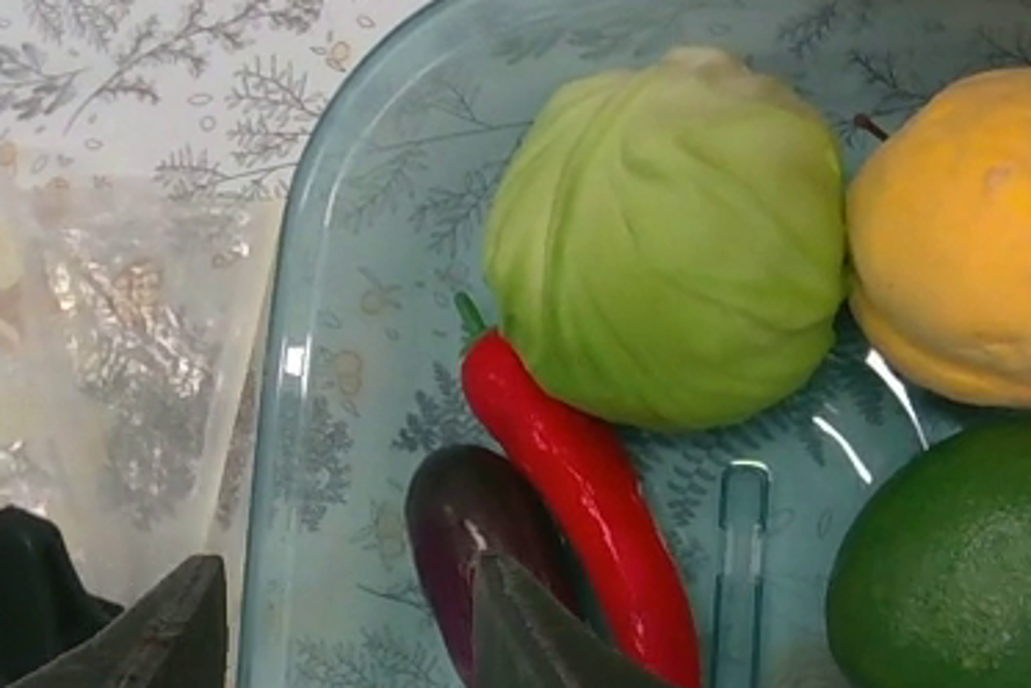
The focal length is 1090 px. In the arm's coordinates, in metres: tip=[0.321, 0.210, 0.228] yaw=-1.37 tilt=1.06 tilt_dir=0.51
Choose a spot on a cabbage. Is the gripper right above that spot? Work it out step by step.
Cabbage: at (667, 239)
Going straight down, the gripper lands at: (659, 572)
Gap right in the picture ≈ 0.018 m
Gap up in the picture ≈ 0.078 m
Picture right, in the arm's axes = (cos(yaw), sin(yaw)) = (cos(-1.37), sin(-1.37)) = (0.199, -0.980)
Picture up, in the arm's axes = (-sin(yaw), cos(yaw)) = (0.980, 0.199)
Move = gap right × picture right + gap up × picture up = 0.018 × (0.199, -0.980) + 0.078 × (0.980, 0.199) = (0.080, -0.002) m
Goal = tip + move = (0.321, 0.210) + (0.080, -0.002) = (0.401, 0.208) m
Distance to move = √(0.080² + (-0.002)²) = 0.080 m
Lined up (within 0.02 m)? 0.080 ≥ 0.02, so no
